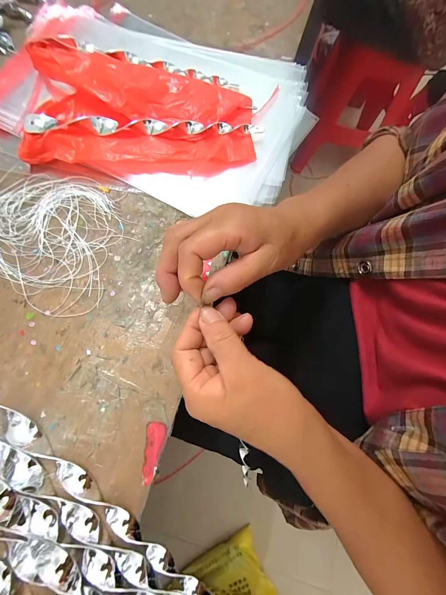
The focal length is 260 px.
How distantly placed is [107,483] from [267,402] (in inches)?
6.65

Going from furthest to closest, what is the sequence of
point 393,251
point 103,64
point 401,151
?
point 103,64 > point 401,151 > point 393,251

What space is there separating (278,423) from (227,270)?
110mm

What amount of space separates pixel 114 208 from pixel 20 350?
0.598ft

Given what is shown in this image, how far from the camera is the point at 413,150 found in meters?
0.247

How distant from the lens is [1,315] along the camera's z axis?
266 mm

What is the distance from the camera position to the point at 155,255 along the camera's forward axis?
292 mm

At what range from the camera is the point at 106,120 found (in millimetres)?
330

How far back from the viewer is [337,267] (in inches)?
11.15

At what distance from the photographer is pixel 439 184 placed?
19.5 centimetres

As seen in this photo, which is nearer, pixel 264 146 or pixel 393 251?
pixel 393 251

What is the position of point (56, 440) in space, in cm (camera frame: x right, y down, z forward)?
(-15.0, 12.8, 23.3)

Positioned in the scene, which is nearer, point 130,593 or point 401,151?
point 130,593

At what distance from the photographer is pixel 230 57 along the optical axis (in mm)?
390

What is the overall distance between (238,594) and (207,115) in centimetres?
113.3

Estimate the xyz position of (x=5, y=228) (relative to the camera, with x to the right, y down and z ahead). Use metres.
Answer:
(-0.249, -0.078, 0.295)

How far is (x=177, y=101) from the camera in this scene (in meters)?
0.336

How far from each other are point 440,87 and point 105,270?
62.73 inches

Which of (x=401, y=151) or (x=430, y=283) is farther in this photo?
(x=401, y=151)

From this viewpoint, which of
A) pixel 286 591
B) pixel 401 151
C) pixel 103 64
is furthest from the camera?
pixel 286 591

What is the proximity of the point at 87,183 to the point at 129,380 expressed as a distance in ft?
0.805

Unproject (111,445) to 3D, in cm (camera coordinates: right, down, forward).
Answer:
(-10.1, 13.3, 23.2)

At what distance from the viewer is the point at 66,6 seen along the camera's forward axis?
39.4 centimetres
